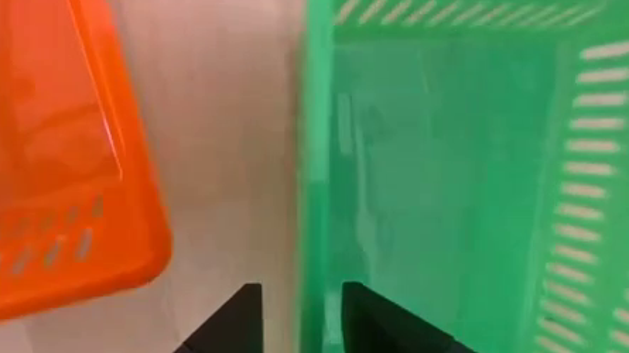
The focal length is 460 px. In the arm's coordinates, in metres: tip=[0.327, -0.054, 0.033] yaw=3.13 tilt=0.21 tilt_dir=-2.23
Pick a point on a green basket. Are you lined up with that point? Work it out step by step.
Green basket: at (488, 180)
Spot straight below the gripper: (274, 263)
Error right in the image ≈ 0.077 m
Error up in the image ≈ 0.028 m
Image right, in the arm's axes = (cos(yaw), sin(yaw)) = (cos(3.13), sin(3.13)) = (-1.000, 0.012)
Image up, in the arm's axes = (-sin(yaw), cos(yaw)) = (-0.012, -1.000)
Move = error right * image right + error up * image up = 0.077 * (-1.000, 0.012) + 0.028 * (-0.012, -1.000) = (-0.077, -0.027) m
Goal = tip + move = (0.327, -0.054) + (-0.077, -0.027) = (0.250, -0.081) m
Length of the move = sqrt((-0.077)^2 + (-0.027)^2) = 0.082 m
Lined up (within 0.02 m)? 0.082 >= 0.02, so no
